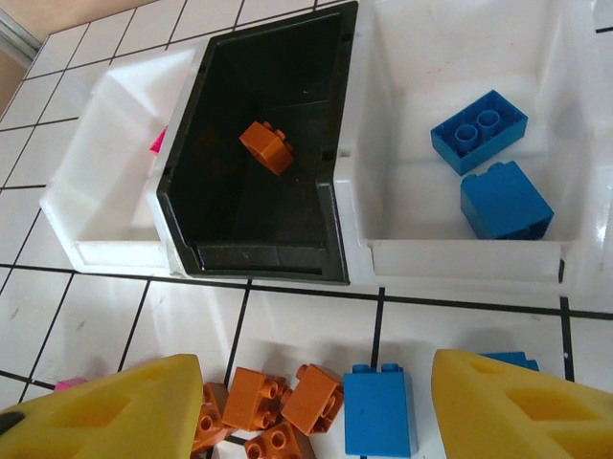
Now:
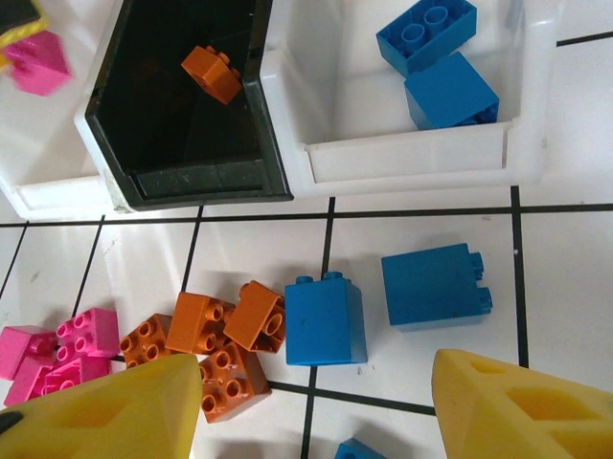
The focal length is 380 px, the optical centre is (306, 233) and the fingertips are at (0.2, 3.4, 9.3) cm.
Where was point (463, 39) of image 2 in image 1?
[512, 141]
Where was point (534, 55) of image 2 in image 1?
[598, 193]
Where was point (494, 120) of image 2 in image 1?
[549, 233]
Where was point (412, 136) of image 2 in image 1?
[472, 244]
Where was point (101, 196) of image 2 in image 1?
[158, 261]
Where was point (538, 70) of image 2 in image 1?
[601, 205]
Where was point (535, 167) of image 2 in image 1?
[592, 287]
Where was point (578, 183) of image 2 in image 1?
out of view
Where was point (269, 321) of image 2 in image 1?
[325, 405]
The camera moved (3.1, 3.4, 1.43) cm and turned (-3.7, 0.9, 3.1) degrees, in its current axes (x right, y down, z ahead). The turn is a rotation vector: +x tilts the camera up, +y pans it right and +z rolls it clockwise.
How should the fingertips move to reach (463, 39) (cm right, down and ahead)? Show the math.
Match in image 1: (512, 141)
Lens distortion: small
Corrected for the turn = (512, 141) rotated by (3.7, -0.9, -3.1) degrees = (502, 104)
Disparity in y = 104 - 39 = 65 px
Pixels from centre = 104 - 233 = -129 px
Depth = (focal length · move down - pixels from centre · move ahead) / disparity = (380 · 3.4 - (-129) · 1.43) / 65 = (1292 - (-184.47)) / 65 = 1476.47 / 65 = 22.7 cm
Right of the camera ≈ 9.5 cm
Down from the camera ≈ -11.8 cm
From the fingertips = (right, down, depth) - fingertips = (9.5, -11.8, 22.7) - (0.2, 3.4, 9.3) = (9.3, -15.2, 13.4) cm
Is that point where the fingertips would close? no
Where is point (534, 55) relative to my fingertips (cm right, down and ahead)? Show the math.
Match in image 1: (598, 193)
Lens distortion: small
Corrected for the turn = (598, 193) rotated by (3.7, -0.9, -3.1) degrees = (588, 153)
Disparity in y = 153 - 55 = 98 px
Pixels from centre = 153 - 233 = -80 px
Depth = (focal length · move down - pixels from centre · move ahead) / disparity = (380 · 3.4 - (-80) · 1.43) / 98 = (1292 - (-114.4)) / 98 = 1406.4 / 98 = 14.4 cm
Right of the camera ≈ 8.8 cm
Down from the camera ≈ -6.8 cm
From the fingertips = (right, down, depth) - fingertips = (8.8, -6.8, 14.4) - (0.2, 3.4, 9.3) = (8.6, -10.2, 5.1) cm
Is that point where the fingertips would close? no
